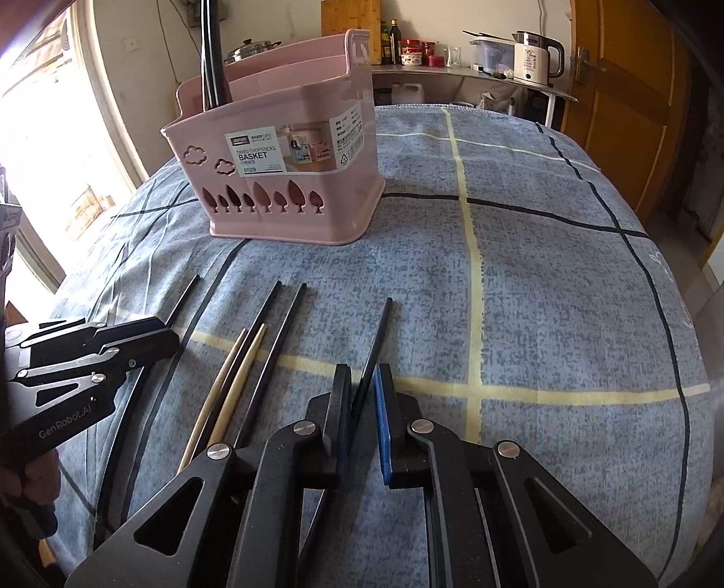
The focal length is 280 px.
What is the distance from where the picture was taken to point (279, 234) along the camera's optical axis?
19.6cm

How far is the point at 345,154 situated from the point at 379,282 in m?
0.077

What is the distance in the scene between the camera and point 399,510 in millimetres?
88

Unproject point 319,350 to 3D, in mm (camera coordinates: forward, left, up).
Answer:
(137, 20, -23)

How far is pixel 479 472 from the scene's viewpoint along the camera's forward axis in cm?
6.1

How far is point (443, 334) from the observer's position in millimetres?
133

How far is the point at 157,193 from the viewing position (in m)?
0.309

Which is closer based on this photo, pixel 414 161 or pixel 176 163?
pixel 414 161

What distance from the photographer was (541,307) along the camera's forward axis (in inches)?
5.20

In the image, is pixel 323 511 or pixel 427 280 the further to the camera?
pixel 427 280

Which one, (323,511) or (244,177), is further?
(244,177)

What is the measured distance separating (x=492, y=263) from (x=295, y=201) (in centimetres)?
13.3

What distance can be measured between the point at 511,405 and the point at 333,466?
0.280ft

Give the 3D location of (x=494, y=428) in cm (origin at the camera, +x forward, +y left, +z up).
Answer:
(10.2, -5.8, -5.4)

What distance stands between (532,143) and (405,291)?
323 millimetres

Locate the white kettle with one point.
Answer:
(535, 58)

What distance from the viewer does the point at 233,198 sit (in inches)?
7.26

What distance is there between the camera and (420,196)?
0.683 ft
